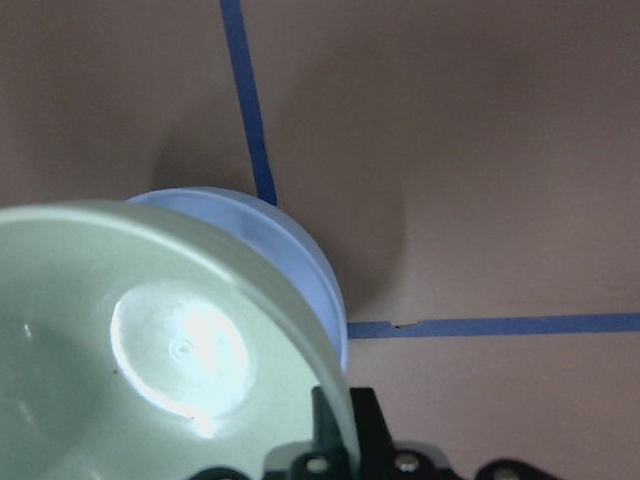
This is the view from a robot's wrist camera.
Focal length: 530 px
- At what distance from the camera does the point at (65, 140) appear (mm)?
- 290 millimetres
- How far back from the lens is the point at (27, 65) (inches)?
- 11.0 inches
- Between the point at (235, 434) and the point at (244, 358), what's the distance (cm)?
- 2.7 centimetres
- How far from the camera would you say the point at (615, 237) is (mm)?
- 245 millimetres
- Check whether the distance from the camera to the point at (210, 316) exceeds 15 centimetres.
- yep
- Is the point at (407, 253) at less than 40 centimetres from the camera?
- yep
